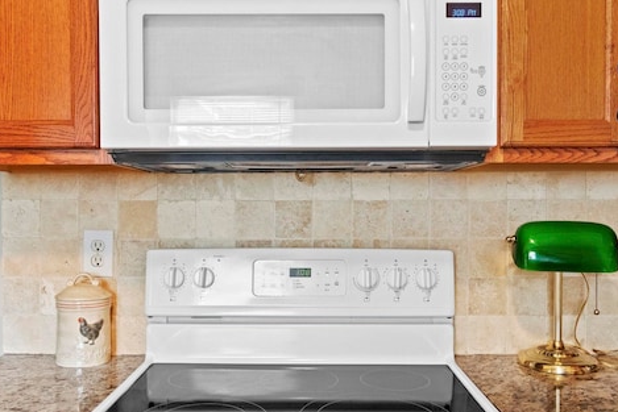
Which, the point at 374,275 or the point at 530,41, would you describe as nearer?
the point at 530,41

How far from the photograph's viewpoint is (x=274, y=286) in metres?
1.57

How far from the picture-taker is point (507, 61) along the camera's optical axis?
4.32ft

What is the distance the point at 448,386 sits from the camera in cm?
142

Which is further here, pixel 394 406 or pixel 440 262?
pixel 440 262

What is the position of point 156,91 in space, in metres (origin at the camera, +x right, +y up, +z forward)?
(-0.31, 0.23, 1.31)

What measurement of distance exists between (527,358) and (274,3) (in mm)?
1017

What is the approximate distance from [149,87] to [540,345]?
1.15 meters

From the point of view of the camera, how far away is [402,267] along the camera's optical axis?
1581 mm

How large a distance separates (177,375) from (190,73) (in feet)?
2.29

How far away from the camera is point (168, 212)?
166 centimetres

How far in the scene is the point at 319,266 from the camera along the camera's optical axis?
1582 millimetres

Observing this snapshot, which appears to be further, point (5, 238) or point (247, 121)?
point (5, 238)

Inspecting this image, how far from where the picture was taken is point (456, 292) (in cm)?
165

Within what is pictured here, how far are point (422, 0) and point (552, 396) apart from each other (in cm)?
85

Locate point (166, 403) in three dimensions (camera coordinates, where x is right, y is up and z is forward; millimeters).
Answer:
(-294, -409, 1303)

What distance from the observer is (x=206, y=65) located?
4.30 feet

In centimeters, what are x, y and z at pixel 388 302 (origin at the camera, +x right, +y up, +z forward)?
(20, -24, 157)

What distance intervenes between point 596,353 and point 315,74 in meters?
1.03

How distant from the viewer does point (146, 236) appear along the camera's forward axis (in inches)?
65.3

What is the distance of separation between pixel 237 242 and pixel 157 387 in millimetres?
424
